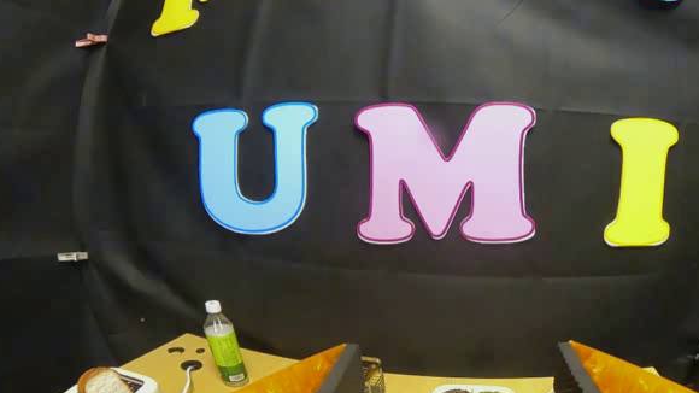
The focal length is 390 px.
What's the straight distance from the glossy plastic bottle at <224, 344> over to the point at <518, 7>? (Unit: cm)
approx. 100.1 cm
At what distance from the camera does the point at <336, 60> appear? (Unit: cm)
approx. 82.9 cm
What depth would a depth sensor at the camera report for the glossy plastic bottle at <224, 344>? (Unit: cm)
approx. 72.1 cm
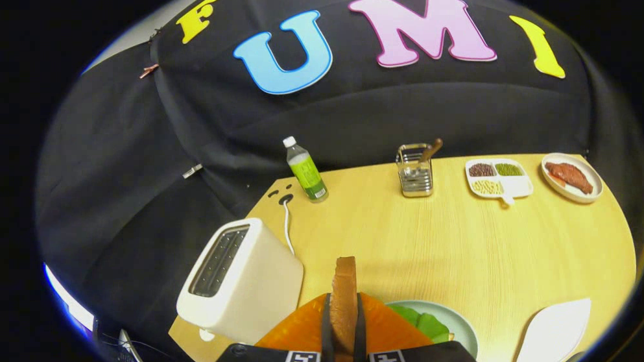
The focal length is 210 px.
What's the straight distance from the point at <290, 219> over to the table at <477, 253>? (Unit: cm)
approx. 48.1 cm
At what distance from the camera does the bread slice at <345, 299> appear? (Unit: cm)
approx. 10.9 cm
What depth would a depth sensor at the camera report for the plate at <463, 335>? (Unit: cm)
approx. 15.2 cm
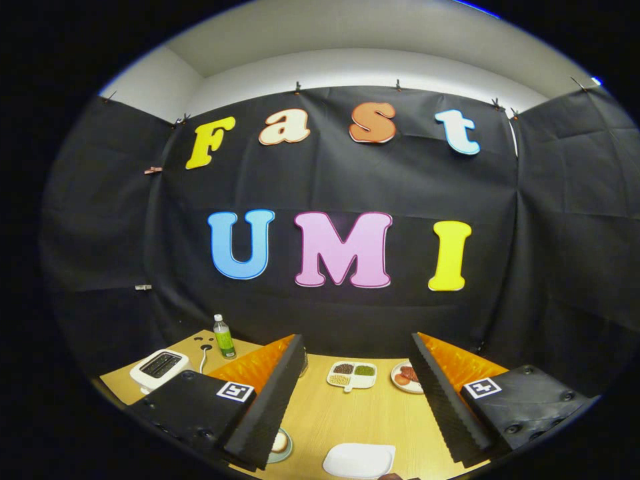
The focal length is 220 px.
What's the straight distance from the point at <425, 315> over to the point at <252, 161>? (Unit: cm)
approx. 104.8 cm
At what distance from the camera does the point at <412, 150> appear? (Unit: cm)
approx. 75.8 cm
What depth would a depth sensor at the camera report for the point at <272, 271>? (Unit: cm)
approx. 86.7 cm
